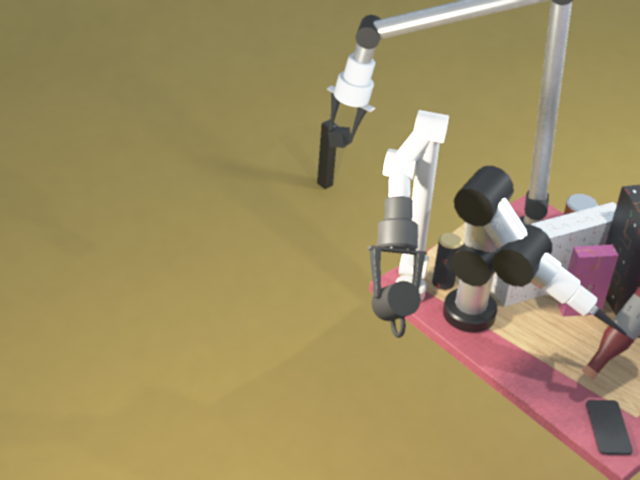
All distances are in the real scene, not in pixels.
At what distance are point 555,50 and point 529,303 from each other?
1.878 ft

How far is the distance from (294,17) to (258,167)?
106.5 centimetres

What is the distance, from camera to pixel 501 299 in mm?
2633

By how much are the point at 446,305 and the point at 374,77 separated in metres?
2.10

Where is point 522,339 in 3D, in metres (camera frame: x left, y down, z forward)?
(-0.445, 0.219, 2.553)

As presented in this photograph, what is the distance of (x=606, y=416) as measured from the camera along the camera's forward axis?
7.820 feet

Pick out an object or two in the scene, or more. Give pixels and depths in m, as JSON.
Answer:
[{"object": "can", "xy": [444, 262], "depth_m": 2.604}, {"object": "box", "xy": [591, 273], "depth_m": 2.541}]

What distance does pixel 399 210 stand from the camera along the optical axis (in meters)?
2.25

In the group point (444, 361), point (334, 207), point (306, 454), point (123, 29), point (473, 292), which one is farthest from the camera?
point (123, 29)

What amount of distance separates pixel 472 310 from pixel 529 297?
0.585ft

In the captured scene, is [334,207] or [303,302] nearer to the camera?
[303,302]

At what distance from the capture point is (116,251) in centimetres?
364.6

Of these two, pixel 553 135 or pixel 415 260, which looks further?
pixel 553 135

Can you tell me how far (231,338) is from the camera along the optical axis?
11.103 ft

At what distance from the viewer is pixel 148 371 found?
326.4cm

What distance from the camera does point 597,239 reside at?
2.62 m

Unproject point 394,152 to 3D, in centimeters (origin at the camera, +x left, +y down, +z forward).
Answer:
(-14.7, -17.2, 228.6)

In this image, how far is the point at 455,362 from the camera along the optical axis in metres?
3.37
